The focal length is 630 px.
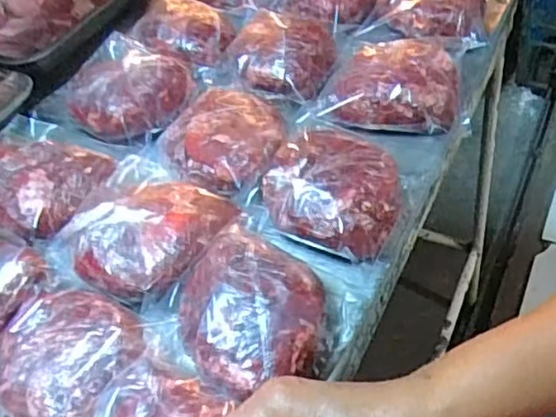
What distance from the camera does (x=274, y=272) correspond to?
48.5 cm

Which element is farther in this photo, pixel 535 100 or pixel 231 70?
pixel 535 100

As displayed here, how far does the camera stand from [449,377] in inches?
12.45

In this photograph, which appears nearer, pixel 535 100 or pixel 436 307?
pixel 436 307

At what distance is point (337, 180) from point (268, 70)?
17.8 centimetres

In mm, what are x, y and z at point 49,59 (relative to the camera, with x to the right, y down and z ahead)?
(-260, -172, 766)

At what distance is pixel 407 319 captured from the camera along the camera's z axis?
1.34 m

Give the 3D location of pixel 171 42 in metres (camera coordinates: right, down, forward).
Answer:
(-0.118, -0.190, 0.738)

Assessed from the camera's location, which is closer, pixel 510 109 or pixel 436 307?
pixel 436 307

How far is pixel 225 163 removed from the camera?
57.8cm

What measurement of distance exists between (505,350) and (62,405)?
306mm

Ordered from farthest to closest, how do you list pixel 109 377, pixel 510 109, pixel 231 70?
pixel 510 109, pixel 231 70, pixel 109 377

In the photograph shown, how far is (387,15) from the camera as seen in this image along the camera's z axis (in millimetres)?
724

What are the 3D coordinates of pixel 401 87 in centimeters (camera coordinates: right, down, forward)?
(12.4, -12.1, 61.0)

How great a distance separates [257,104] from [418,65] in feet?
0.55

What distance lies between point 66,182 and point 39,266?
0.09 m

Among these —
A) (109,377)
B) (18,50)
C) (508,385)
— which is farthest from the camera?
(18,50)

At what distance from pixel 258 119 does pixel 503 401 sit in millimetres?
379

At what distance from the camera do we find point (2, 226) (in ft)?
1.91

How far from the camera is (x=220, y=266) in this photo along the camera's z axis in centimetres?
49.3

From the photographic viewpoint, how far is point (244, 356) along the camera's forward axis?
0.45 m

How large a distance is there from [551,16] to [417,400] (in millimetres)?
1504

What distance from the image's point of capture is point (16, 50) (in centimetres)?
80.3
